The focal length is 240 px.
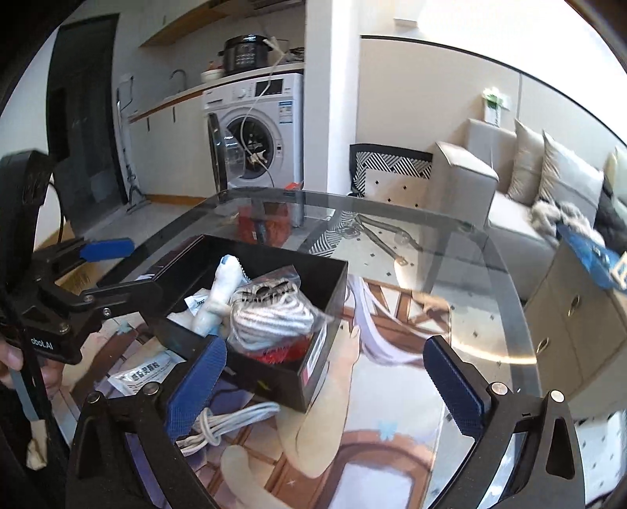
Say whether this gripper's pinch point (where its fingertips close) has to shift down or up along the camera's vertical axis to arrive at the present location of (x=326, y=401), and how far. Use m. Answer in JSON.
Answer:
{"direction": "down", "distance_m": 0.074}

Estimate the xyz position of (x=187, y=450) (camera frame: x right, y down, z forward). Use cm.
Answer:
(-10.5, 13.7, 12.2)

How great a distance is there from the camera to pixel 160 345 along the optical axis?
215mm

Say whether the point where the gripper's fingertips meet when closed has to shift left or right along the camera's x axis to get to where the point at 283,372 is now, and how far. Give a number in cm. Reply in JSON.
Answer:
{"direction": "left", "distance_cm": 2.6}

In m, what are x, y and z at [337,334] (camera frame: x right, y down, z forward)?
(0.012, 0.065, 0.239)

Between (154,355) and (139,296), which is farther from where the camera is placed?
(154,355)

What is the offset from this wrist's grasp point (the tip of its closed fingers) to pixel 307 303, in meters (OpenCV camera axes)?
(-0.013, -0.016, 0.024)

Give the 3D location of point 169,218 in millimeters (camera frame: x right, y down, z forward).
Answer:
(-1165, -397, 1494)

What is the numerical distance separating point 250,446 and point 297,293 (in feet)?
0.429

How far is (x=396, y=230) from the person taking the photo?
18.19 inches

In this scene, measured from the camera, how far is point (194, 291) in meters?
0.247

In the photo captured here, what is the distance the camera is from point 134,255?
36.5 centimetres

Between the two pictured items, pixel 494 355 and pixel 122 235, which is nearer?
pixel 494 355

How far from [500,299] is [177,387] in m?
0.376

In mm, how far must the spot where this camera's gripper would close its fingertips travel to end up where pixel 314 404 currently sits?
92

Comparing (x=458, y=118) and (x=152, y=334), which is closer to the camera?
(x=152, y=334)

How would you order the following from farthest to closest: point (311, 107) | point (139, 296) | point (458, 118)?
point (458, 118) → point (311, 107) → point (139, 296)

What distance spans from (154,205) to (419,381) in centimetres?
231.6

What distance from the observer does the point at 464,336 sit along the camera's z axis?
23.6 cm

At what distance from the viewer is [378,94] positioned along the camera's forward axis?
1.166 metres

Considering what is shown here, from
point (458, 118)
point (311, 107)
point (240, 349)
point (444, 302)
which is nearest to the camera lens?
point (240, 349)

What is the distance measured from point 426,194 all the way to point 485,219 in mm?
694

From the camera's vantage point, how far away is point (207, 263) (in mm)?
266

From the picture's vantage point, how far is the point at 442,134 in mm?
1167

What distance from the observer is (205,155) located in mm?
1313

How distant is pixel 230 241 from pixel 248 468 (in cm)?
22.0

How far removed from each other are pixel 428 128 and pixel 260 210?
4.098 feet
